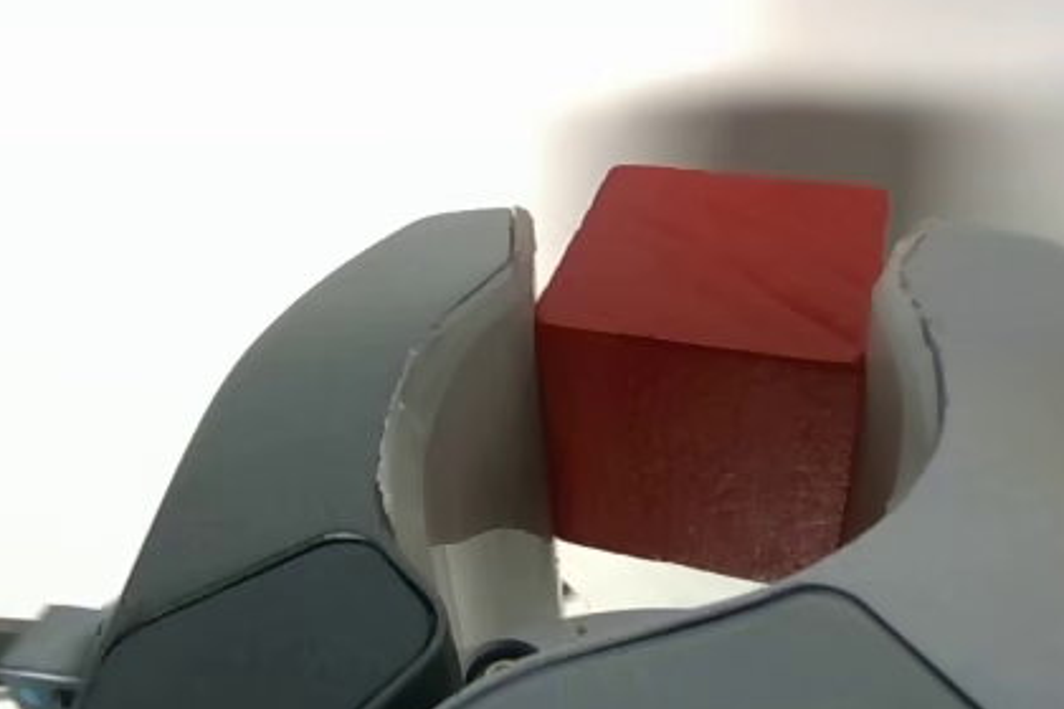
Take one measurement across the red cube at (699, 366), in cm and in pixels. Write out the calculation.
Real size ≈ 5.1 cm
Endpoints: (675, 560), (724, 176)
Size in pixels = √((724 − 675)² + (560 − 176)²) = 387 px
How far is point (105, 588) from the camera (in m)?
0.345
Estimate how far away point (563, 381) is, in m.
0.115
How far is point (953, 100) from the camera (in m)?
0.197
